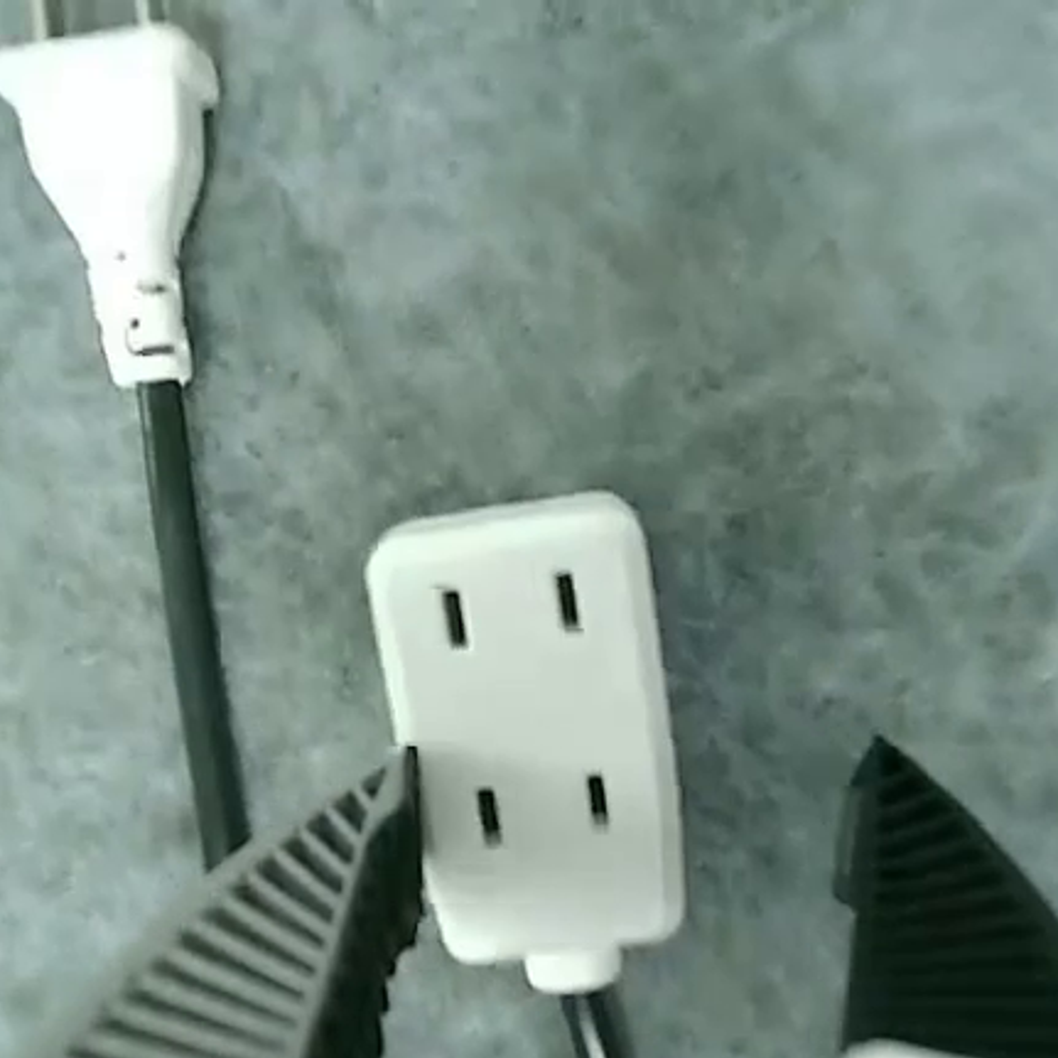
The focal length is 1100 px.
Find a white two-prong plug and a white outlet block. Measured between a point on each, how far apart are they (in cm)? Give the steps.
White two-prong plug: pixel (106, 146), depth ≈ 13.0 cm
White outlet block: pixel (524, 727), depth ≈ 12.3 cm
Difference across the image ≈ 8.3 cm
Depth difference = 13.0 − 12.3 = 0.7 cm
Straight-line distance = √(difference across the image² + depth difference²) = √(8.3² + 0.7²) = 8.3 cm
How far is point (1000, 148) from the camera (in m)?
0.14
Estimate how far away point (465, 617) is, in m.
0.12
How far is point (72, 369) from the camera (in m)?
0.14
